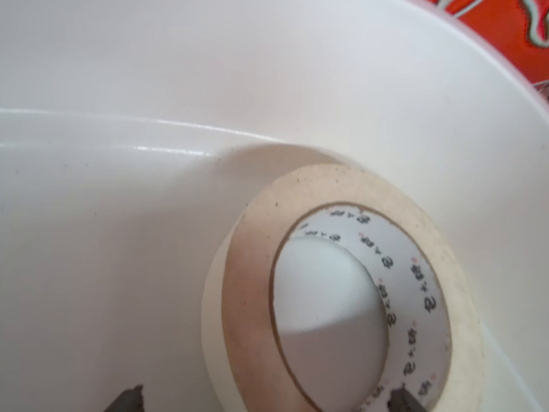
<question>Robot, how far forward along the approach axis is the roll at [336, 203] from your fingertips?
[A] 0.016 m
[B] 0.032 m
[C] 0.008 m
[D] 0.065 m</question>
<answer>[D]</answer>
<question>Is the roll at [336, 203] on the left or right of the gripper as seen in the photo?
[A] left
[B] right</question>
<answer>[B]</answer>
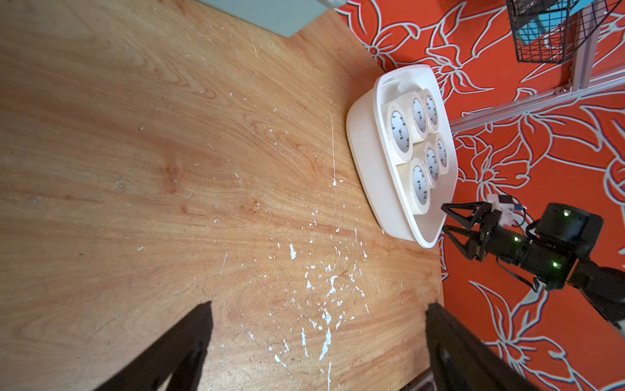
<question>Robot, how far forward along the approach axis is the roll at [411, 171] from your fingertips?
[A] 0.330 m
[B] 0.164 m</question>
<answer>[A]</answer>
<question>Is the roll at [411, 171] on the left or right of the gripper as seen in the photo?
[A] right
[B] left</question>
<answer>[A]</answer>
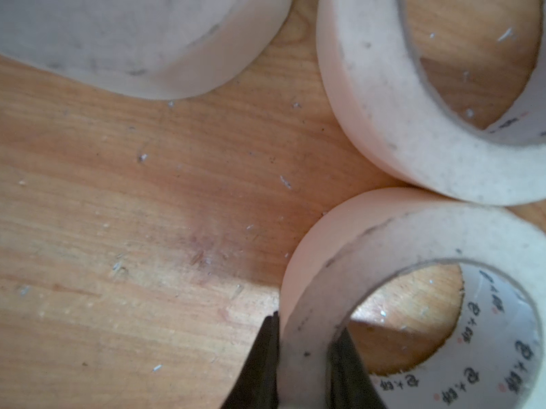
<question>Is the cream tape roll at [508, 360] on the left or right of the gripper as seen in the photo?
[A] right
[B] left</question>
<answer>[A]</answer>
